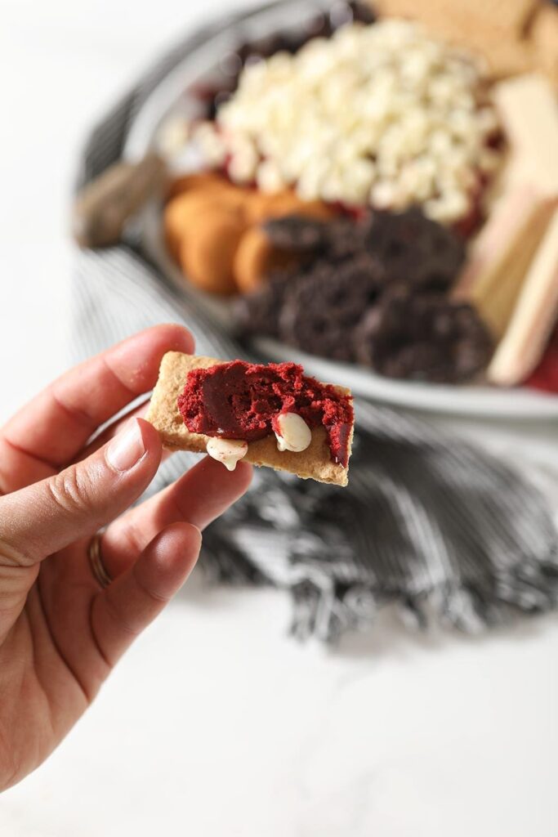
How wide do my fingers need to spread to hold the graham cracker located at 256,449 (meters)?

0.025 meters.

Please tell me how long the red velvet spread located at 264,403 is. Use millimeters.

45 millimeters.

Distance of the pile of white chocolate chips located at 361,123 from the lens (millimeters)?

563 millimeters.

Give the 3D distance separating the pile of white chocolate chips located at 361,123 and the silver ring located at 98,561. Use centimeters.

25.5 centimeters.

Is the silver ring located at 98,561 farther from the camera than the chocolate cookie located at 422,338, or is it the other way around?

The chocolate cookie.

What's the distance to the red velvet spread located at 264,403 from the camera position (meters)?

0.340 meters.

